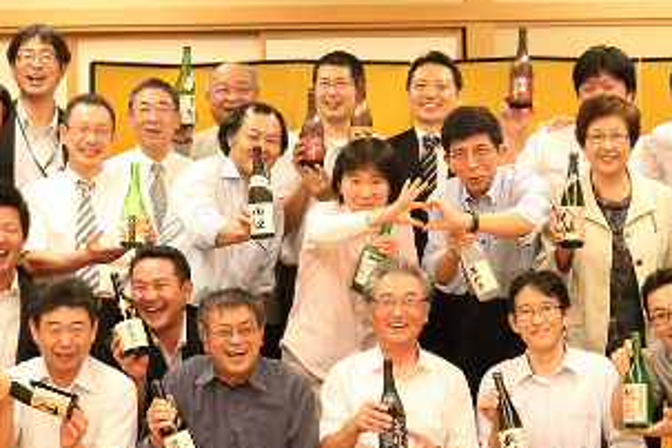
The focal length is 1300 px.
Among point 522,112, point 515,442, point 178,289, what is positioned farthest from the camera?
point 522,112

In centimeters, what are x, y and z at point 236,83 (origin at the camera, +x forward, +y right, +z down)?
(574, -44, -62)

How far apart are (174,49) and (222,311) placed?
11.8 feet

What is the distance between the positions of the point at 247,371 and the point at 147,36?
3.68m

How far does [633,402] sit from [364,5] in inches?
158

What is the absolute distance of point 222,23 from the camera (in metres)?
7.50

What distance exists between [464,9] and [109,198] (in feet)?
10.1

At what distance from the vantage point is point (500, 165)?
16.9ft

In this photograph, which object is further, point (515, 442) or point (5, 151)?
point (5, 151)

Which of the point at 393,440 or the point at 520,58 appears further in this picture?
the point at 520,58

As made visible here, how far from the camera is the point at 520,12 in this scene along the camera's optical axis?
7373mm

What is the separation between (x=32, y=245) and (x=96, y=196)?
30cm

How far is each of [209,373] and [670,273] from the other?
159 centimetres

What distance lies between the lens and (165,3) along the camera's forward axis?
755 centimetres

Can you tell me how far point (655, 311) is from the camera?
429cm

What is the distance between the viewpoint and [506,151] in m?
5.11

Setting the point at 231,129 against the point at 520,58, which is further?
the point at 520,58

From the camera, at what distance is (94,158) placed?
4.96 m

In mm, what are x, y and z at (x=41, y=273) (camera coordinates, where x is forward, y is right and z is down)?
(4873, -1092, 184)

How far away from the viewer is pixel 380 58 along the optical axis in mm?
7538

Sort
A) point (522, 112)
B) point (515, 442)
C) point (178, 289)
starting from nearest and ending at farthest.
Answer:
point (515, 442), point (178, 289), point (522, 112)

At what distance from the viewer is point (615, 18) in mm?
7351

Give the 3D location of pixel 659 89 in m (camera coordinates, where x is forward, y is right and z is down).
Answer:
(6.86, 1.74, -0.72)
